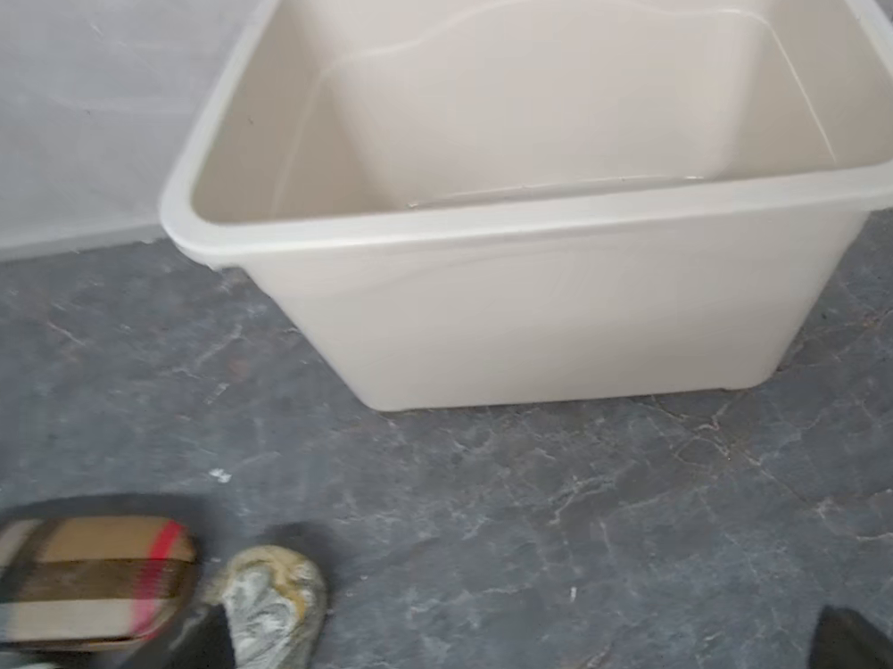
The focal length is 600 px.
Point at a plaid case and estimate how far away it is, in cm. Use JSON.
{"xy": [82, 582], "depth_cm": 29.6}
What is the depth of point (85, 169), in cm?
48.8
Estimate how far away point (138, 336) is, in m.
0.435
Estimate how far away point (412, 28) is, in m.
0.398
